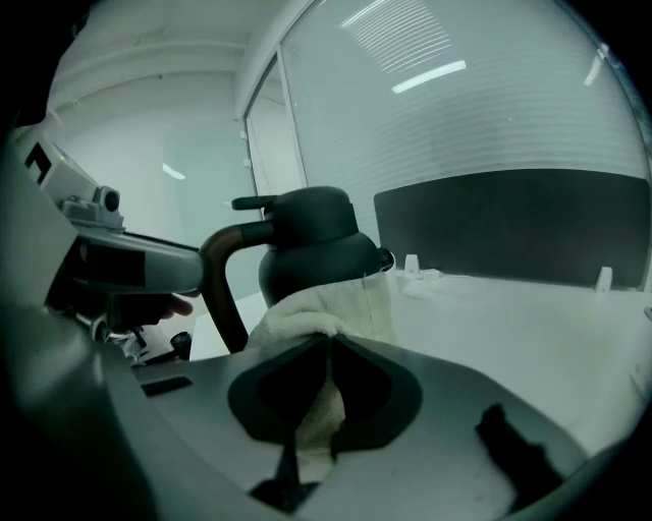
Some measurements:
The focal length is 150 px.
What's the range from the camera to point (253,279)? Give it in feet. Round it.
Approx. 5 feet.
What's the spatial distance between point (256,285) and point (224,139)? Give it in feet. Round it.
Approx. 5 feet.
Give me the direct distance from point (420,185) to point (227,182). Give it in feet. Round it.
Approx. 5 feet.
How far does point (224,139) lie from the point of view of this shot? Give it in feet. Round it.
Approx. 4 feet.
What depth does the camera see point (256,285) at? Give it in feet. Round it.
Approx. 5 feet.
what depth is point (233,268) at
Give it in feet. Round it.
Approx. 5 feet.
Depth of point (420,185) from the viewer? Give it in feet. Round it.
Approx. 1 foot.
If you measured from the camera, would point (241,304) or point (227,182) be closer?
Point (241,304).
